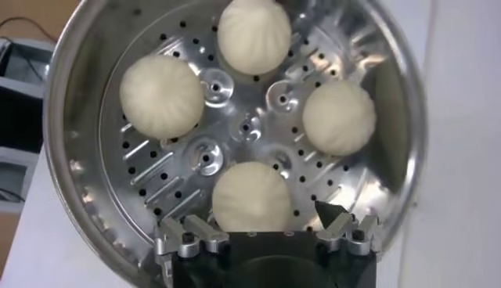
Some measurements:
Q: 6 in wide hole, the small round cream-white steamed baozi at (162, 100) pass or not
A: yes
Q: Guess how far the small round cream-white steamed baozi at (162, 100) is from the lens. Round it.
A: 0.21 m, roughly.
